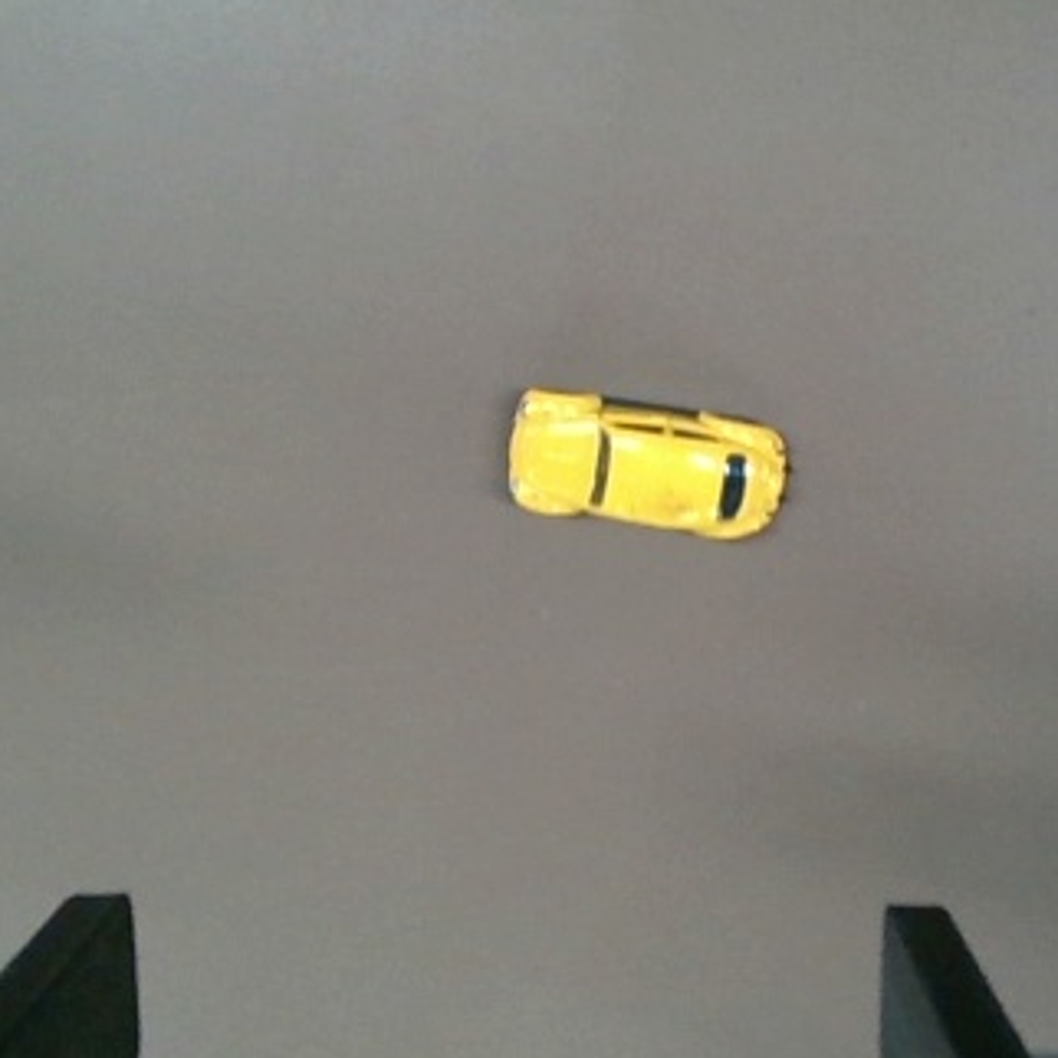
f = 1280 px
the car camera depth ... 46.9 centimetres
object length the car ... 10.7 centimetres
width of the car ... 4.3 centimetres
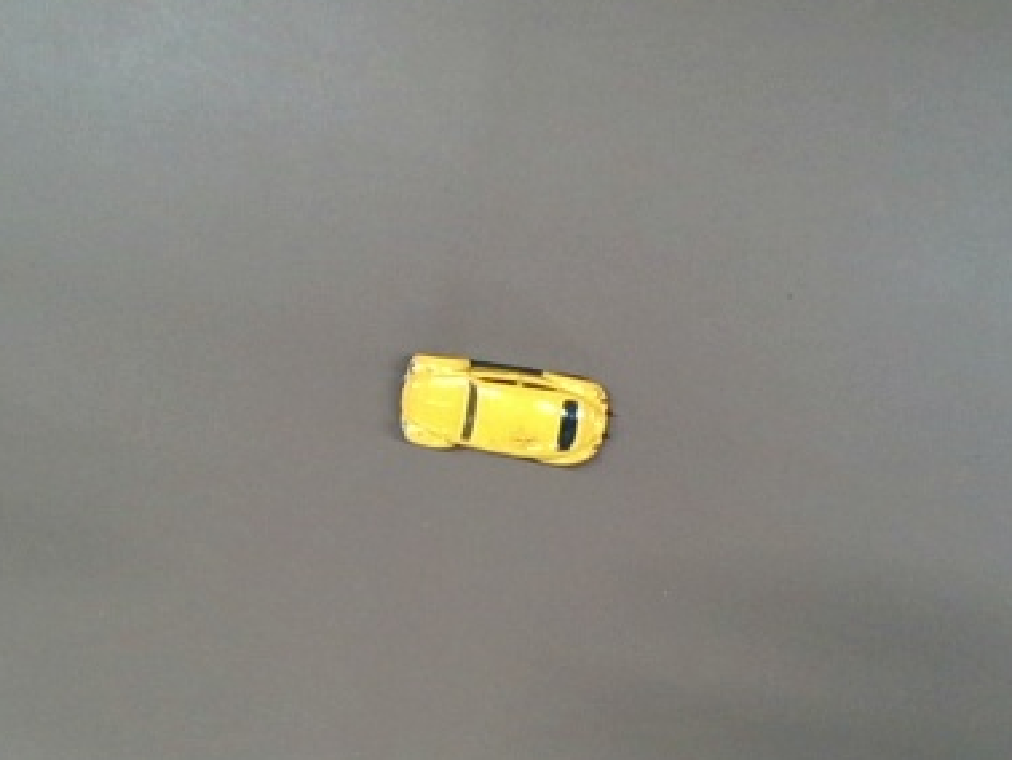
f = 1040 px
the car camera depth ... 51.4 centimetres
